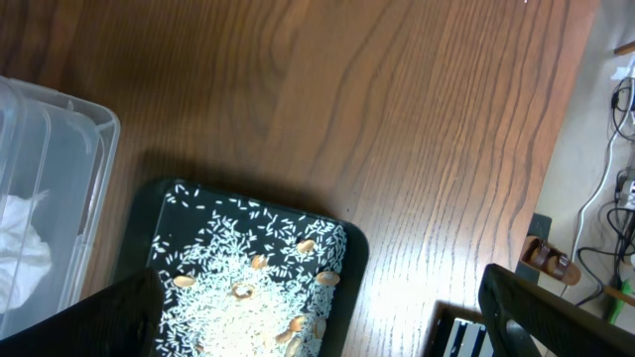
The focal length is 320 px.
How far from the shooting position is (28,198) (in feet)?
0.828

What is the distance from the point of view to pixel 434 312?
0.311m

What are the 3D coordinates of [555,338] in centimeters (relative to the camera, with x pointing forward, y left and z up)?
(6.6, -5.0, -3.3)

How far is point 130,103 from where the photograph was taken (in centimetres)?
27.6

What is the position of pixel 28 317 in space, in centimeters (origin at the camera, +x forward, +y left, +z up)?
(26.2, 23.5, -11.5)

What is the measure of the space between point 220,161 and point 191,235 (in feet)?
0.229

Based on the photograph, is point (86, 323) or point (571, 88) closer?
point (86, 323)

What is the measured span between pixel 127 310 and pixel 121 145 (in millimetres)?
239

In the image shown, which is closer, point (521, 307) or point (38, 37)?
point (521, 307)

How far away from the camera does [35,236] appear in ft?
0.836

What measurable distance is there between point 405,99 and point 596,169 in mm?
1505

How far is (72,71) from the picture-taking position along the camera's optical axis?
0.271 metres

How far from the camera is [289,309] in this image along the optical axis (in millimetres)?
291

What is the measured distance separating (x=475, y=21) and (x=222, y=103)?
0.250 meters

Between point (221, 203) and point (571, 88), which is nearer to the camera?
point (221, 203)

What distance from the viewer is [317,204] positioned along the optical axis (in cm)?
29.6

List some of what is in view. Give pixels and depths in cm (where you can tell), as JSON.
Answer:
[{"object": "black tray", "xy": [341, 243], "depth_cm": 29.5}, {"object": "clear tub", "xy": [60, 149]}]

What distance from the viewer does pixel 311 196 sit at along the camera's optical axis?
0.969 ft
